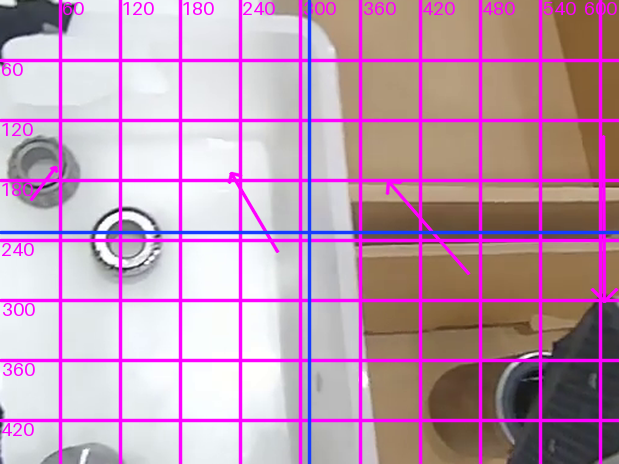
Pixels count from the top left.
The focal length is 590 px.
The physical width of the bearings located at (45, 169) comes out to 3.6 centimeters.
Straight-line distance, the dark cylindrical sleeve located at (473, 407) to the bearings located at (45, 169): 25.9 centimeters.
